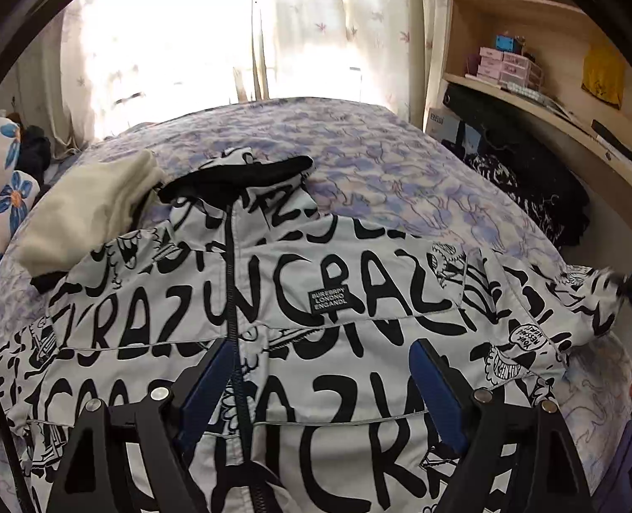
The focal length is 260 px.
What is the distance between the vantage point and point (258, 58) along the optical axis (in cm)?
93.4

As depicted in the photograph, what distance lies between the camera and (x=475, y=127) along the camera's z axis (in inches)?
32.42

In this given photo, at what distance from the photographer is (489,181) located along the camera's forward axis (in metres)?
0.53

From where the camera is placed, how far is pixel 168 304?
28.7 centimetres

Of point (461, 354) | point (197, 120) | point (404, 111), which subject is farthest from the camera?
point (404, 111)

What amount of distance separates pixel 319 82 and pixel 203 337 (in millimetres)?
1296

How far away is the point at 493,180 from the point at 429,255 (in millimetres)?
709

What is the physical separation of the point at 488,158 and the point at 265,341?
3.543 feet

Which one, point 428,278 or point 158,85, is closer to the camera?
point 428,278

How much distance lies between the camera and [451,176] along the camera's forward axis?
0.51m

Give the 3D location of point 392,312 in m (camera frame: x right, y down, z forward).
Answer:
(0.085, 0.061, 0.276)

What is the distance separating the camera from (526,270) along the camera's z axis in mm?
285

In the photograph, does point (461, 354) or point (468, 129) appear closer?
point (461, 354)

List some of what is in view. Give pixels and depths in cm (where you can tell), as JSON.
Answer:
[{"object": "curtains", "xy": [245, 44]}, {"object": "zip", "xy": [232, 316], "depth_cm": 28.1}, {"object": "jacket", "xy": [320, 325], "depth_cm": 27.4}, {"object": "bed", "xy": [383, 166], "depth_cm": 55.4}, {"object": "folded cream cloth", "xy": [89, 212]}]

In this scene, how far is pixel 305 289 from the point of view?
30.5 centimetres

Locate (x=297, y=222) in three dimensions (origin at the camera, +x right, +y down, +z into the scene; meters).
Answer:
(-0.028, -0.051, 0.383)

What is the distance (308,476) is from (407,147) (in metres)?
0.71

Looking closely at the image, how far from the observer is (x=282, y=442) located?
6.99 inches
